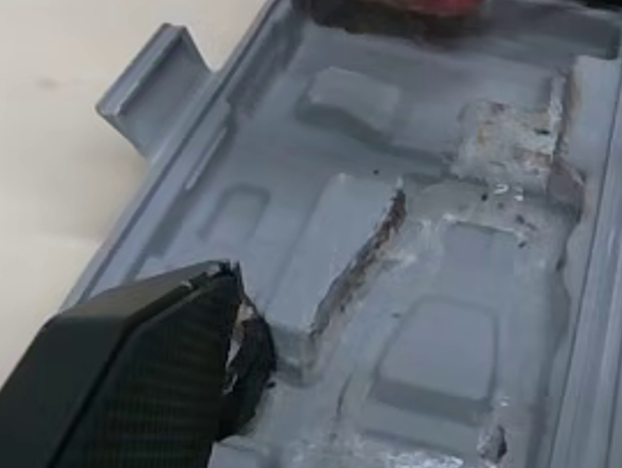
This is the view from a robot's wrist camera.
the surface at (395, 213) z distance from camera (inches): 10
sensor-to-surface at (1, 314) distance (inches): 10
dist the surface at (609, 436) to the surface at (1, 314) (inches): 6
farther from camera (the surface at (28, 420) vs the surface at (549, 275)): surface at (549, 275)
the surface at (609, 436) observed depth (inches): 7
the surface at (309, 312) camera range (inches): 9
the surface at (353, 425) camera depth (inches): 8
